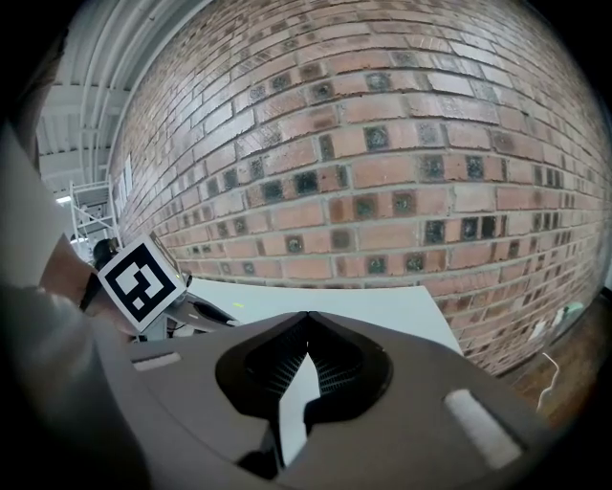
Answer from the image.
What's the camera's distance to the surface at [433, 188] (inches)?
~7.9 inches
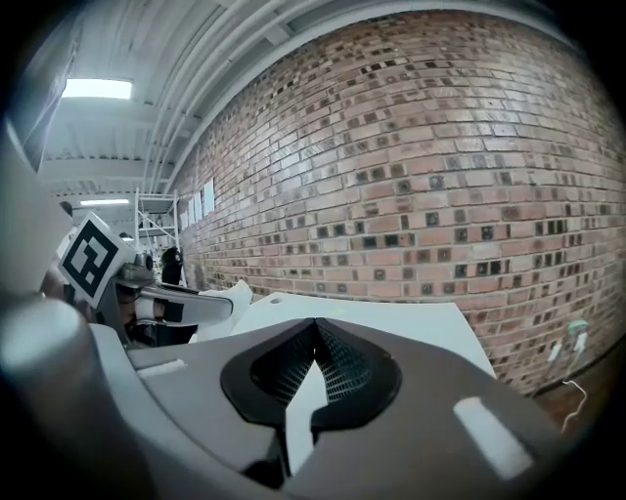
What's the camera's distance to the surface at [436, 297] (inches)?
~16.3 inches
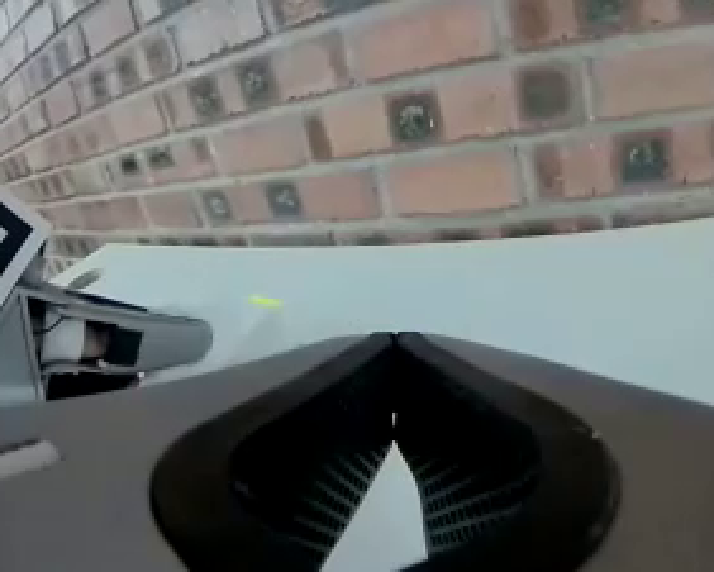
What's the camera's distance to the surface at [578, 439] (inches)?
~2.4 inches
